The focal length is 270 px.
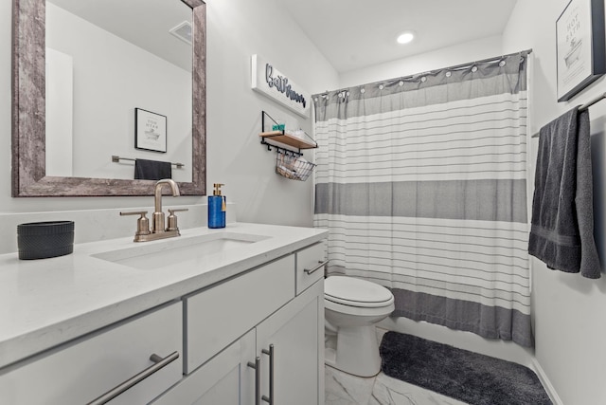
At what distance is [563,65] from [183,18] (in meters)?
1.77

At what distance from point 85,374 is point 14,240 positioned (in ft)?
2.05

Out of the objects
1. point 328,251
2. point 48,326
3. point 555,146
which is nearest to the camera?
point 48,326

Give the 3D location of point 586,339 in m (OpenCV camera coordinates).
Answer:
(1.15, 0.55, 1.08)

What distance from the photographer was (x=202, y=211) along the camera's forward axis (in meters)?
1.27

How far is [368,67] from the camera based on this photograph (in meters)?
2.73

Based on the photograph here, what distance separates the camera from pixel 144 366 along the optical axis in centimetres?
46

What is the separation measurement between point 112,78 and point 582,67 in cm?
181

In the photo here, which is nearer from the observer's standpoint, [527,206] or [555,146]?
[555,146]

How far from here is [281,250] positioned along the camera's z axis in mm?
857

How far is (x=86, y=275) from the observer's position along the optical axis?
0.55 metres

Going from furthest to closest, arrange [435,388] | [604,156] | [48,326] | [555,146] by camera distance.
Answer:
[435,388], [555,146], [604,156], [48,326]

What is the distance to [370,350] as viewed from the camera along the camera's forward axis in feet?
5.27

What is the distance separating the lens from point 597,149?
1.04 meters

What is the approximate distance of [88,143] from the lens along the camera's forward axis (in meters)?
0.91

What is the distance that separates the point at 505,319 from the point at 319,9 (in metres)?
2.46

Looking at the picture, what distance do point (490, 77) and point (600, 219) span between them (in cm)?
115

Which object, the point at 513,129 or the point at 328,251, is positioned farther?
the point at 328,251

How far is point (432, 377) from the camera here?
1558mm

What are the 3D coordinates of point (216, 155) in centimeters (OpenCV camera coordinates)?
(-45, -25, 139)

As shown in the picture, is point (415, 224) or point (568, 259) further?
point (415, 224)

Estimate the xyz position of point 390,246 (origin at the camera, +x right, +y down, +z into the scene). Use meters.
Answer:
(0.67, 0.33, 2.04)

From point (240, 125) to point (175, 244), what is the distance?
836 millimetres
